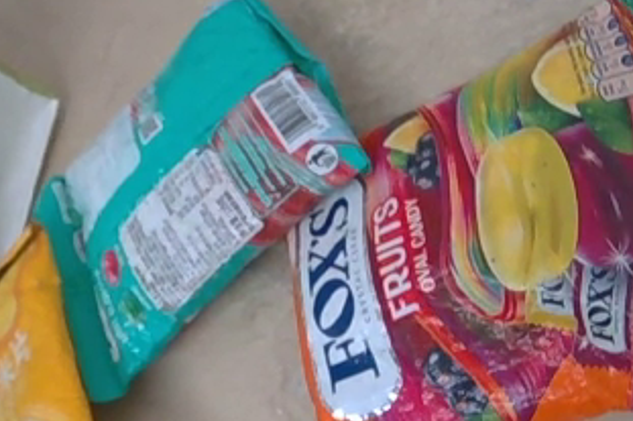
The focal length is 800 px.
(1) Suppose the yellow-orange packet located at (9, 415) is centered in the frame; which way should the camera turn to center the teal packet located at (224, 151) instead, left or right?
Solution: Right.
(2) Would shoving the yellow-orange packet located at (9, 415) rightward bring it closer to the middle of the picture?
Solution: Yes.
